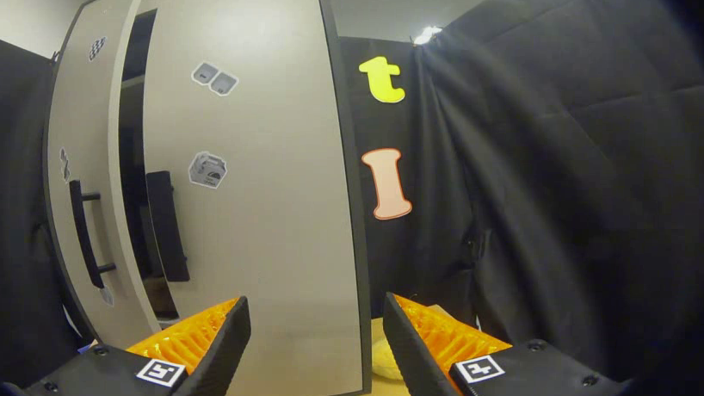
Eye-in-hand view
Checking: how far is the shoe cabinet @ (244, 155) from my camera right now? Roughly 29.4 centimeters.
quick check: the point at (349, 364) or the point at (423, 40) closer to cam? The point at (349, 364).
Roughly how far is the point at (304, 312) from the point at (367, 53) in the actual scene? Roughly 128.5 centimeters.
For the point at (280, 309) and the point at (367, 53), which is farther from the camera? The point at (367, 53).
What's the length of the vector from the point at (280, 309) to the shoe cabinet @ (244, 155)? Roughly 22.6 centimeters.
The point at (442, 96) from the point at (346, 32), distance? Roughly 60.6 centimeters.
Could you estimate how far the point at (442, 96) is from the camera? Roughly 115.3 centimeters.
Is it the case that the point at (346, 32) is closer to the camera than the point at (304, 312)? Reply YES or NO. NO.
